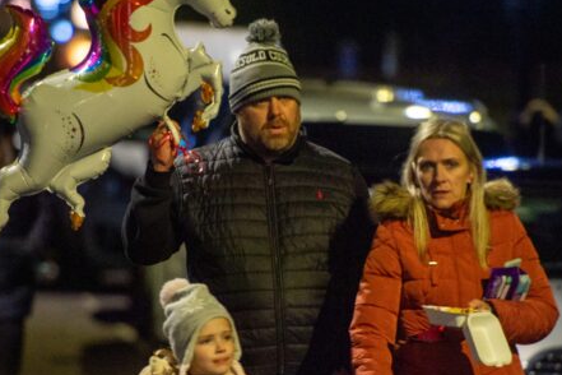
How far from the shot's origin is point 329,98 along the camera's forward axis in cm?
2431

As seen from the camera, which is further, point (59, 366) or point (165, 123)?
point (59, 366)

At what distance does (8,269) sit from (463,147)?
8186mm

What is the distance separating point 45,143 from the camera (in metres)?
10.4

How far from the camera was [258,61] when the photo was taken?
1141 centimetres

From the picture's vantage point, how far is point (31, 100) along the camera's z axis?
34.2ft

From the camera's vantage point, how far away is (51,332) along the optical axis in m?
32.1

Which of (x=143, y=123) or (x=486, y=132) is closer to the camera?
(x=143, y=123)

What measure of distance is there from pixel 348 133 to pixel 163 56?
1228 centimetres

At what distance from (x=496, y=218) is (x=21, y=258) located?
829cm

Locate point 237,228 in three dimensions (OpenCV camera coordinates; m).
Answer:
(-0.13, 0.13, 11.32)

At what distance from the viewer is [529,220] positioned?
1991cm

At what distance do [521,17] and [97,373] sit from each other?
9.26m

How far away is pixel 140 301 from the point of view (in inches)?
1106

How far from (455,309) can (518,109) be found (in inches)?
1029

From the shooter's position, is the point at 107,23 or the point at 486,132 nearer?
the point at 107,23

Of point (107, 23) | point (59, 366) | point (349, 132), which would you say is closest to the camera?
point (107, 23)

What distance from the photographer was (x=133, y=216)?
11262mm

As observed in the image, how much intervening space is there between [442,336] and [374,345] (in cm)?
31

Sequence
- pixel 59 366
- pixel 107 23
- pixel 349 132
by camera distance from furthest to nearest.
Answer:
1. pixel 59 366
2. pixel 349 132
3. pixel 107 23

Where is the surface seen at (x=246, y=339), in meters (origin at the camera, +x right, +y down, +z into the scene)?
(-0.10, 0.46, 11.25)

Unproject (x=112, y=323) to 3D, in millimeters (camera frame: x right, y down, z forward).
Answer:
(-1508, 1217, 33612)

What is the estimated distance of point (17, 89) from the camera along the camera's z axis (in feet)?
34.3
